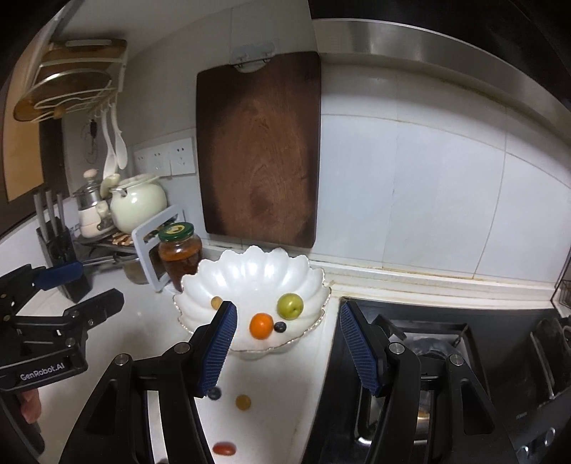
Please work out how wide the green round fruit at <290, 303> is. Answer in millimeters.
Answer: The green round fruit at <290, 303> measures 46 millimeters across.
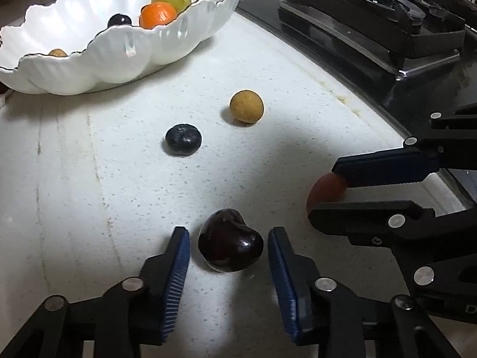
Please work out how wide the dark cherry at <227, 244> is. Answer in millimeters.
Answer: The dark cherry at <227, 244> measures 28 millimeters across.
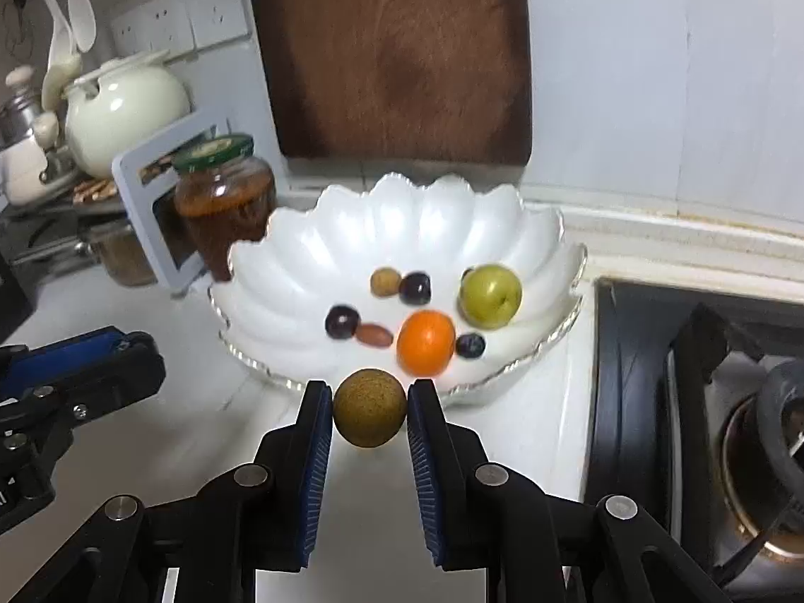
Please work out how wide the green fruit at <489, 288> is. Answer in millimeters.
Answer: The green fruit at <489, 288> measures 47 millimeters across.
